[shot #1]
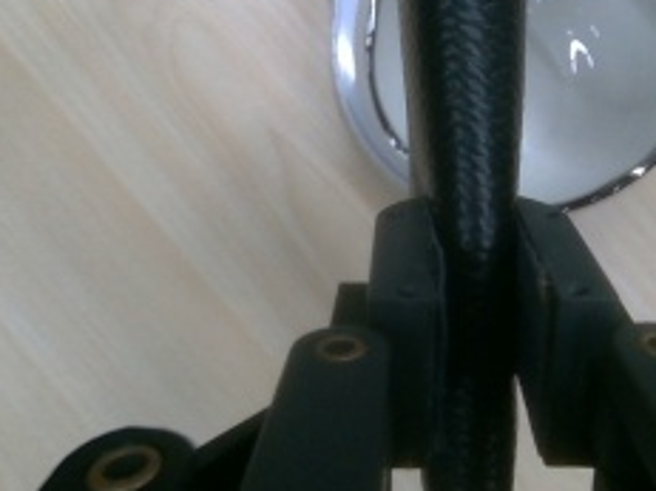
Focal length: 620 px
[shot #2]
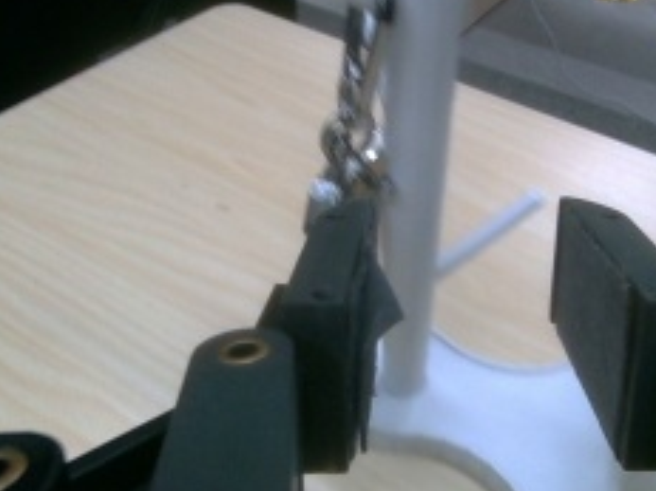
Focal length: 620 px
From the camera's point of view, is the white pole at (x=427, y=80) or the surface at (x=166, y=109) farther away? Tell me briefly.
It's the surface at (x=166, y=109).
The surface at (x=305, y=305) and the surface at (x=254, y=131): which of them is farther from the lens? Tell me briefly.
That's the surface at (x=254, y=131).
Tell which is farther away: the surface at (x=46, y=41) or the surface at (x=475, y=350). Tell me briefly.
Farther: the surface at (x=46, y=41)
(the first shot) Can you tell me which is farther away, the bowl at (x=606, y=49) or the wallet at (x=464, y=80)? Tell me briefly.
The bowl sits farther back.
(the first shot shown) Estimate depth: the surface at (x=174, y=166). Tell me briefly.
0.309 metres or so.
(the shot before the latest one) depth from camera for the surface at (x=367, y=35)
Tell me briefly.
It's about 0.222 metres away.
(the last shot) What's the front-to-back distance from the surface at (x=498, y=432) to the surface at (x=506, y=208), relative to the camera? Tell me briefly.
0.108 metres.
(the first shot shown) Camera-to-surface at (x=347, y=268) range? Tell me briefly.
0.304 metres from the camera.
